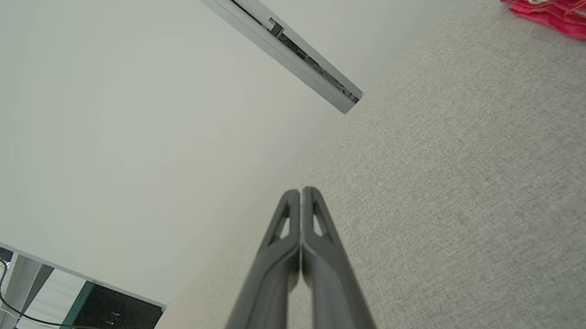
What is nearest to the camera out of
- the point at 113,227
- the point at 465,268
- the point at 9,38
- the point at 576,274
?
the point at 576,274

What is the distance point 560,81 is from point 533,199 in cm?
7.9

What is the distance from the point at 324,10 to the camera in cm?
62.2

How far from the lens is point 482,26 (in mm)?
273

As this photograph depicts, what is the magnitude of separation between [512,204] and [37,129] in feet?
3.105

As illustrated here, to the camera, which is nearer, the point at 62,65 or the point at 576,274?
the point at 576,274

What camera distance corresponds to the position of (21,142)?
76.2 centimetres

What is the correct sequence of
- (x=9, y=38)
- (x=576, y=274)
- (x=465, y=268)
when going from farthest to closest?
(x=9, y=38)
(x=465, y=268)
(x=576, y=274)

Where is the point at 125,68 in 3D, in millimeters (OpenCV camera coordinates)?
(-362, -209, 671)

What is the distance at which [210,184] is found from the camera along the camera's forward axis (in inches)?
33.18

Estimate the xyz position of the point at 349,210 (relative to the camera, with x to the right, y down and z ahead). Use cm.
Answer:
(5.1, 4.1, 27.5)

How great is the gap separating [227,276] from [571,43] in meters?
0.432

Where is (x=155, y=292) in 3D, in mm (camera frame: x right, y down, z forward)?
(-494, 460, 1095)

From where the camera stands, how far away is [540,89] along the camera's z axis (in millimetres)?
186

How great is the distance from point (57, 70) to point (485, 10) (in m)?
0.796

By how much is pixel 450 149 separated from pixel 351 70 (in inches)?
20.21

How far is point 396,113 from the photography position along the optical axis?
30.8 centimetres

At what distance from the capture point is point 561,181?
0.150 meters

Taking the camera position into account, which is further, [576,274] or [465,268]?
[465,268]

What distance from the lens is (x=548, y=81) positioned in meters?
0.185

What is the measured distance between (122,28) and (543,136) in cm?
71.9

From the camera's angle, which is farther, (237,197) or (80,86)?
(237,197)

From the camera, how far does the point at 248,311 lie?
6.0cm
